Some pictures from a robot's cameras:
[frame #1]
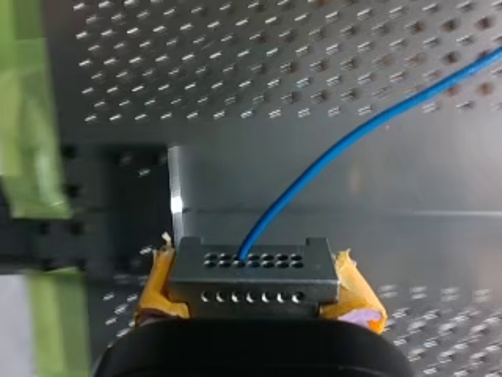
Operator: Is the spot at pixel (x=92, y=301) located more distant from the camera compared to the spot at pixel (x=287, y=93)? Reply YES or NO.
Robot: YES
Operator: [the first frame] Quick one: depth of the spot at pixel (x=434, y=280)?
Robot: roughly 31.8 centimeters
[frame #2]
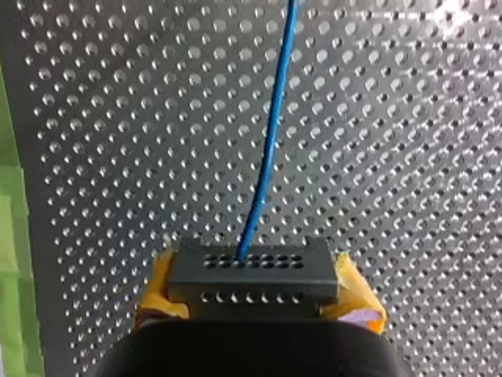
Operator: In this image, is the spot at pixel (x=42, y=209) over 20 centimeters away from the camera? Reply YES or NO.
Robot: YES
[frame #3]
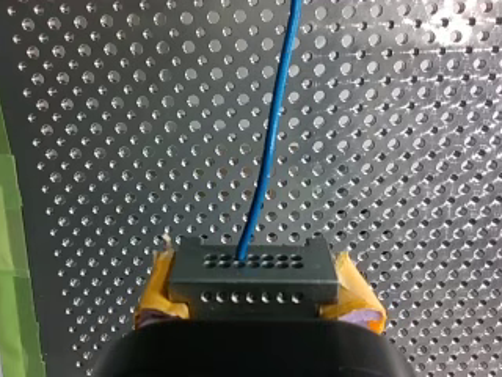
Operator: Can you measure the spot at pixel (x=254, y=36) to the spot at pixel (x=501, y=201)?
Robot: roughly 24.5 centimeters
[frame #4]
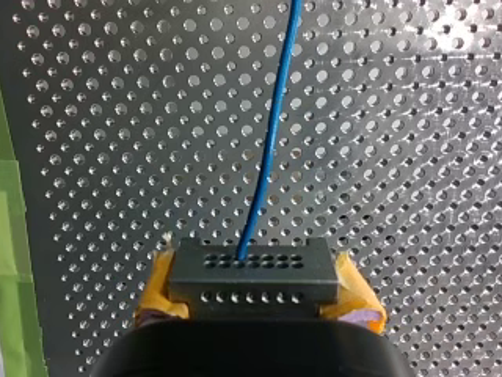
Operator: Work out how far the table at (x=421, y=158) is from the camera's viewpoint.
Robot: roughly 38.8 centimeters
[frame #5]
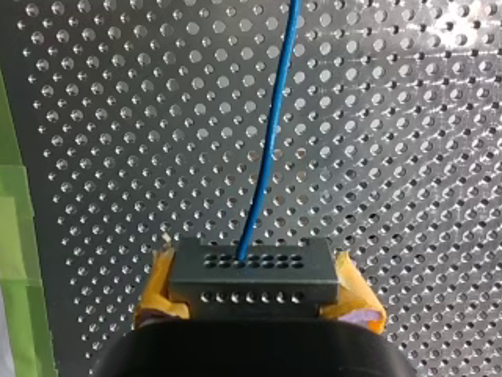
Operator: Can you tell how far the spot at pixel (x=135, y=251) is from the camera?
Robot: roughly 42.0 centimeters
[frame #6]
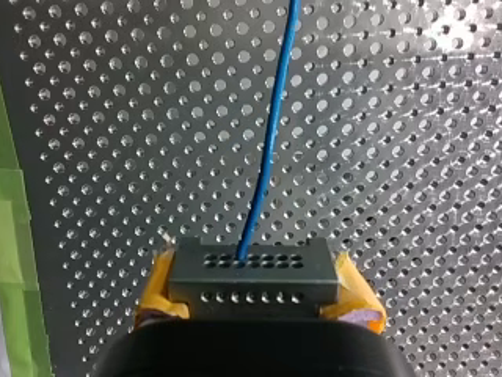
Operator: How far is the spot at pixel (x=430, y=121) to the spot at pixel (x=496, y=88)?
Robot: roughly 5.3 centimeters
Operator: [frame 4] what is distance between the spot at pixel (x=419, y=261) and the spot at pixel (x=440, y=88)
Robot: roughly 14.9 centimeters
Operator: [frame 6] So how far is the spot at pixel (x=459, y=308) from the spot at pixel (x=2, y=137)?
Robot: roughly 42.2 centimeters
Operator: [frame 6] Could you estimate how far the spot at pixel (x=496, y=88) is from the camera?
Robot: roughly 37.0 centimeters
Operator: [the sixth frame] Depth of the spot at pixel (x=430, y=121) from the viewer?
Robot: roughly 37.8 centimeters
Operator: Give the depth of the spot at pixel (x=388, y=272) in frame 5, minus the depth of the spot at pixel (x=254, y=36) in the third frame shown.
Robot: 6.2 centimeters
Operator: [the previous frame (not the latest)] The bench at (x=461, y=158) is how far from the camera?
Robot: roughly 38.7 centimeters
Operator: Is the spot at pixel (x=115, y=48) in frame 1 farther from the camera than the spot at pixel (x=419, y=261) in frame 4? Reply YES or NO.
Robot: NO
